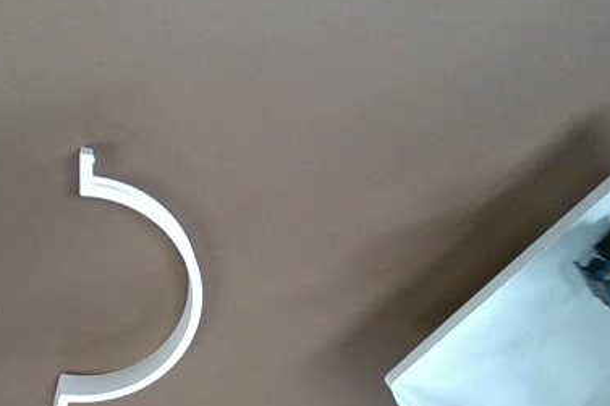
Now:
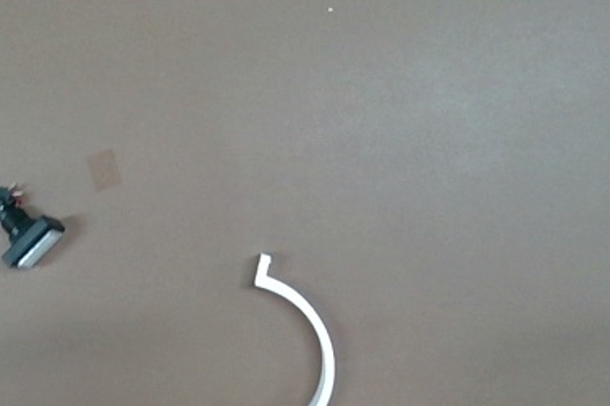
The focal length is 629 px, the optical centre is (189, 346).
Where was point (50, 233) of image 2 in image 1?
out of view
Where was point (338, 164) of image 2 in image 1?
[159, 3]
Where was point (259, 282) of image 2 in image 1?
[86, 189]
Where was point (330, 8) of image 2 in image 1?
out of view
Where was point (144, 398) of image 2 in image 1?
out of view
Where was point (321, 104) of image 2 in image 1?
out of view
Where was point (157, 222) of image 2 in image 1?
out of view
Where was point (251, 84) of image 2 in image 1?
out of view
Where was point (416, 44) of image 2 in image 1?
out of view
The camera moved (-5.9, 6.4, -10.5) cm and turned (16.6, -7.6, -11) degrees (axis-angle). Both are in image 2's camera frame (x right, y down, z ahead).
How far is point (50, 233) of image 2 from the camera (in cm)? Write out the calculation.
In image 1: out of view, so can't triangulate
Depth ≈ 50.9 cm
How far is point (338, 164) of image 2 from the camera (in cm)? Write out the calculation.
In image 1: (159, 3)
Lens distortion: small
With the camera's turn undone = (159, 3) rotated by (-16.6, 7.6, 11) degrees = (285, 218)
Disparity in y = 218 − 164 = 54 px
Pixels from centre = 218 − 346 = -128 px
Depth = (focal length × move down − pixels from centre × move ahead) / disparity = (629 × 6.4 − (-128) × (-10.5)) / 54 = (4025.6 − 1344) / 54 = 2681.6 / 54 = 49.7 cm
